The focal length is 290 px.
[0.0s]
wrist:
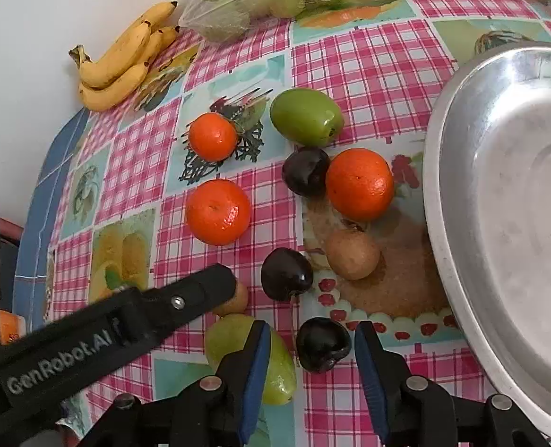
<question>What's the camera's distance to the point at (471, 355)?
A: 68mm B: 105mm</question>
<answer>B</answer>
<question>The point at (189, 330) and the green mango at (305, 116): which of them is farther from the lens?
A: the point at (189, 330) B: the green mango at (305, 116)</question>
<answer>A</answer>
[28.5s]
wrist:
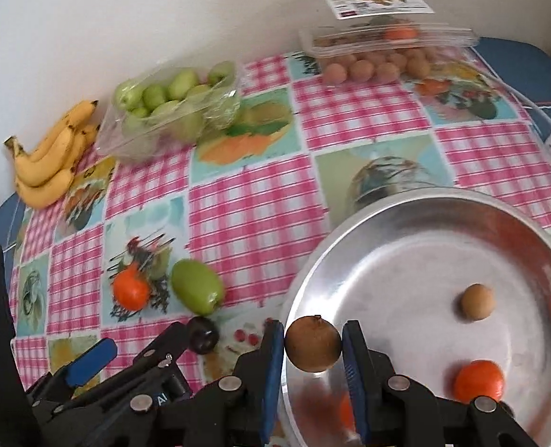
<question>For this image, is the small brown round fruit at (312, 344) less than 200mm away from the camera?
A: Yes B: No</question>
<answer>A</answer>
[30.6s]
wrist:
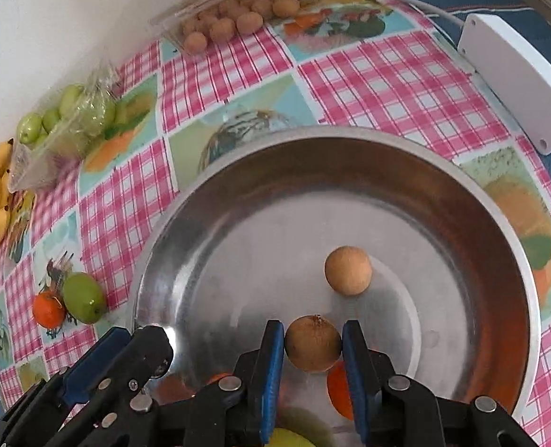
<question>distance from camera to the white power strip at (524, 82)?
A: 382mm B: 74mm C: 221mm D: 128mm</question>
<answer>D</answer>
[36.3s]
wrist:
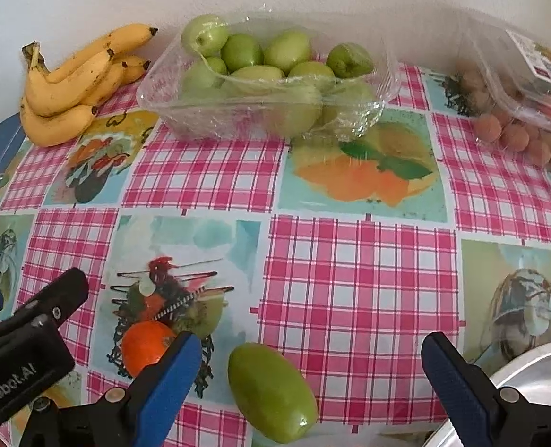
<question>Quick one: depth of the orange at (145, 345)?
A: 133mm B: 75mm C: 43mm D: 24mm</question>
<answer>A</answer>
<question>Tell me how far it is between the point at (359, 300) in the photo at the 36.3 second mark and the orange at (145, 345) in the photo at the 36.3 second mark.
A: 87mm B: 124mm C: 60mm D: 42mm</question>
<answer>B</answer>
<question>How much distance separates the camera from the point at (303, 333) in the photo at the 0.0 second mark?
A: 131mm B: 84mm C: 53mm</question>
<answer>A</answer>
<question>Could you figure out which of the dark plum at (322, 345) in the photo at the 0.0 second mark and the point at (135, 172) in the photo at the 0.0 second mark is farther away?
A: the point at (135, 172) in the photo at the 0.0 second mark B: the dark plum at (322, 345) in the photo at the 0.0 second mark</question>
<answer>A</answer>
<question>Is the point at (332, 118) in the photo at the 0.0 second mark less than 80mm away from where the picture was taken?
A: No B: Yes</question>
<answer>A</answer>
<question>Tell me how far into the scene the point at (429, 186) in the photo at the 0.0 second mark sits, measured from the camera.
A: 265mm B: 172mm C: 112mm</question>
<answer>C</answer>
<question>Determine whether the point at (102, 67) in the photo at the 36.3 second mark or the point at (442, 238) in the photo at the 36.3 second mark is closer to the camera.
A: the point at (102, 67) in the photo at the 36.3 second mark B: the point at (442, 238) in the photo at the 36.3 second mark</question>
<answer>B</answer>
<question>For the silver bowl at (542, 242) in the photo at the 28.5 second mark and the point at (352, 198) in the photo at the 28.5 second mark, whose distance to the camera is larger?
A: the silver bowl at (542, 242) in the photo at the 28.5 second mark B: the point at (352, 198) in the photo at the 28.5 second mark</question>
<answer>B</answer>
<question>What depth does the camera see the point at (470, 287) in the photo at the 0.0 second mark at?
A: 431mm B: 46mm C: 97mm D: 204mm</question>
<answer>C</answer>
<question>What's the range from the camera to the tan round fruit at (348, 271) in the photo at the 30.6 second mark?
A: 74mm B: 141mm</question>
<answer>B</answer>
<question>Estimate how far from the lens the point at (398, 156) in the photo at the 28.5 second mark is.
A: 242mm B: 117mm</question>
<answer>A</answer>
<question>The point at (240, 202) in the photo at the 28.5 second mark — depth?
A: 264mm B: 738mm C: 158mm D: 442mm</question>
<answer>A</answer>
